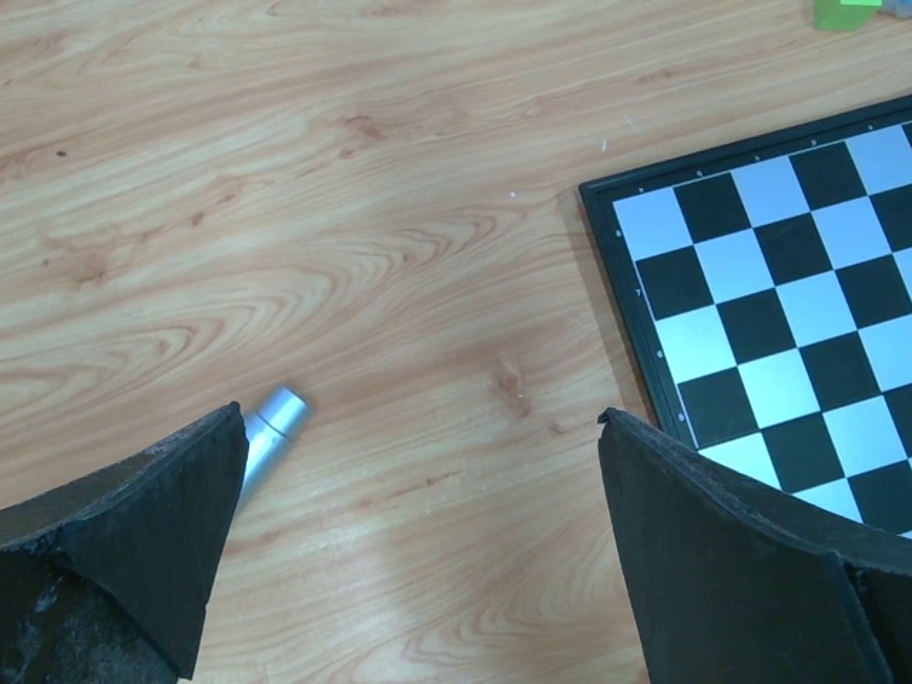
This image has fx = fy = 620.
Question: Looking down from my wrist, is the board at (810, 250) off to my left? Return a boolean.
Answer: False

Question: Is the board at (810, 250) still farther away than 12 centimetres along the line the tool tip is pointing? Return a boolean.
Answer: True

